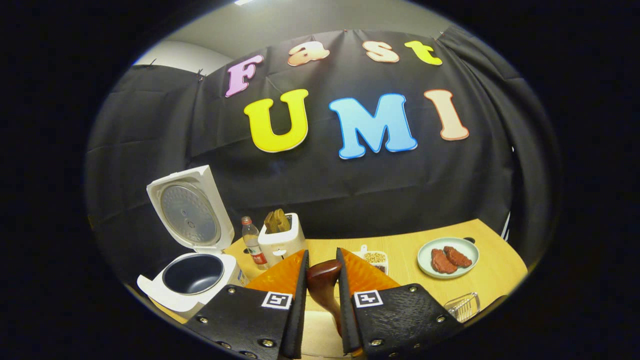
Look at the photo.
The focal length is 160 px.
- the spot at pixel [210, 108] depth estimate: 687 millimetres
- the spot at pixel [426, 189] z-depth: 574 millimetres
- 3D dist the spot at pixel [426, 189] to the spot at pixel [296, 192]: 558 millimetres
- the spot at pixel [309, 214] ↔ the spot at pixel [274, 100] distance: 618 millimetres
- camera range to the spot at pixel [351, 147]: 628 millimetres
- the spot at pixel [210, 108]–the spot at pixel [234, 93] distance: 193 millimetres
